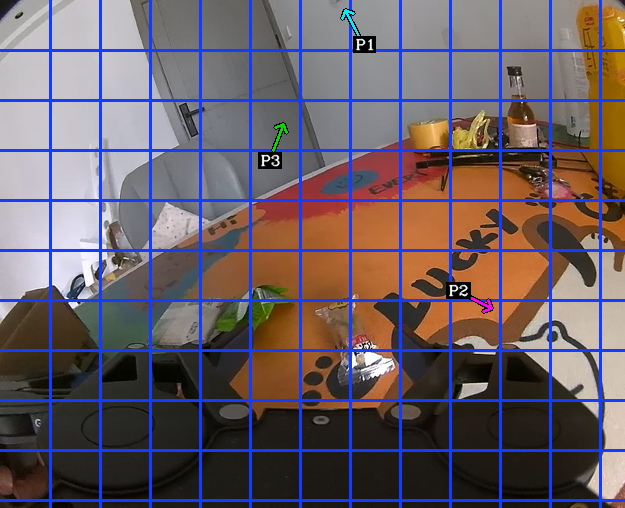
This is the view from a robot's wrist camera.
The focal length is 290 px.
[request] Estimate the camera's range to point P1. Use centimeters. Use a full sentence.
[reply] Looking through the camera, point P1 is about 94.9 cm away.
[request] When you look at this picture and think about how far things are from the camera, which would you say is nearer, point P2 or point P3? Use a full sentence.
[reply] Depth-wise, of point P2 and point P3, the nearer is point P2.
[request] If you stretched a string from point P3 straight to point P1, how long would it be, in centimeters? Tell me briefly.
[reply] Straight-line distance, point P3 to point P1: 100.1 cm.
